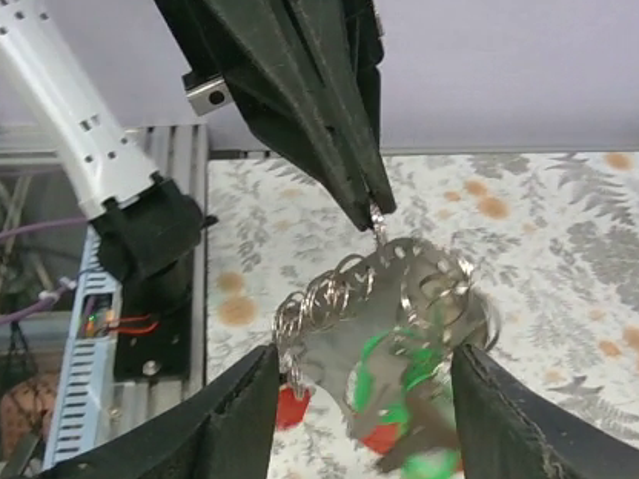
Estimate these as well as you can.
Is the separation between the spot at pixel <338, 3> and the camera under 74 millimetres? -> no
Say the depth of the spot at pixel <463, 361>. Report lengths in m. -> 0.131
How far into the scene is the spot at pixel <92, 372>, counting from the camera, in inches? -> 22.7
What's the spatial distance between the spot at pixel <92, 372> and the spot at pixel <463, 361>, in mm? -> 517
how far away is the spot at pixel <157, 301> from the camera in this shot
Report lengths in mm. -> 602
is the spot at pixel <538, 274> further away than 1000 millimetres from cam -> no
